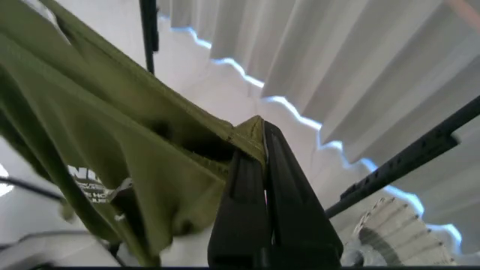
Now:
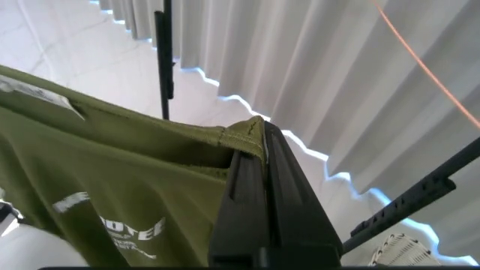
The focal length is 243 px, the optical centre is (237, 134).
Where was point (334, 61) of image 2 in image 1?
[335, 20]
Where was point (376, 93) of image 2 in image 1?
[377, 57]
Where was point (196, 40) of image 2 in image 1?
out of view
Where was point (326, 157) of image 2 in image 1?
[319, 126]
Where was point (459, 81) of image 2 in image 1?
[467, 43]
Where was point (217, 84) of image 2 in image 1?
[209, 46]
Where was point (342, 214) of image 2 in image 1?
[332, 182]
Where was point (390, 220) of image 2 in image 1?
[383, 181]
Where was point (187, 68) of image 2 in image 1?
[177, 28]
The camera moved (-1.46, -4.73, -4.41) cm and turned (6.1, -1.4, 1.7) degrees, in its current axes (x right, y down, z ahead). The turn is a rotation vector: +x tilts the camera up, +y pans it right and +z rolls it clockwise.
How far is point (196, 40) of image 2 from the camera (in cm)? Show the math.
Match in image 1: out of view, so can't triangulate
Estimated depth ≈ 158.1 cm
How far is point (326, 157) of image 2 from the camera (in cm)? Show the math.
Match in image 1: (319, 126)
Lens distortion: small
With the camera's turn undone = (319, 126) rotated by (-6.1, 1.4, -1.7) degrees = (326, 149)
Shift in y = 149 - 157 = -8 px, too small to triangulate
Estimated depth ≈ 136.5 cm
